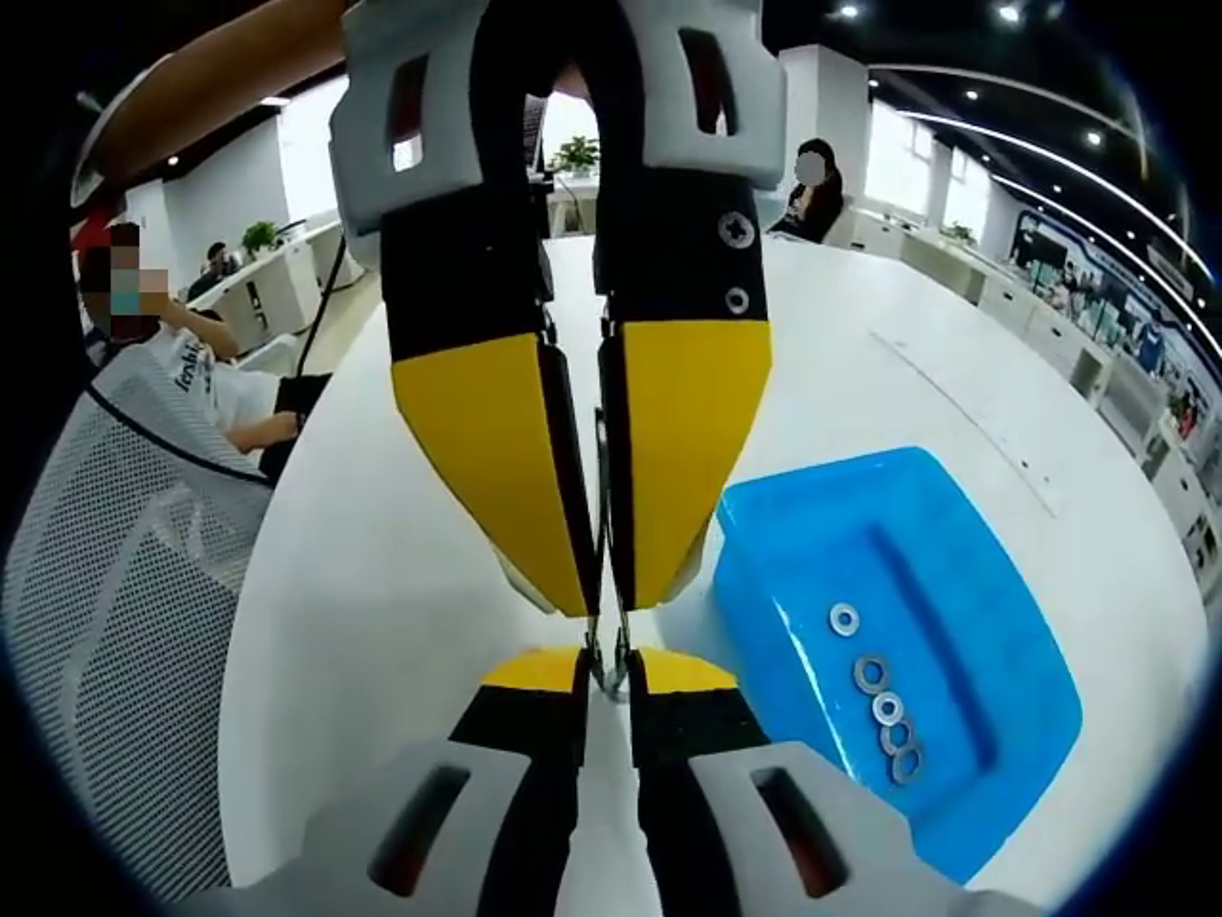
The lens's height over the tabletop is 15.4 centimetres.
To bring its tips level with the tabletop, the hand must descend 2.2 centimetres.
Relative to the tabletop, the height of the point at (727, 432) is 12.1 centimetres.
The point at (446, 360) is 13.1 centimetres above the tabletop.
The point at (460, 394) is 12.7 centimetres above the tabletop.
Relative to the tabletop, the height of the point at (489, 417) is 12.4 centimetres.
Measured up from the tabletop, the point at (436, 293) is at 13.9 centimetres.
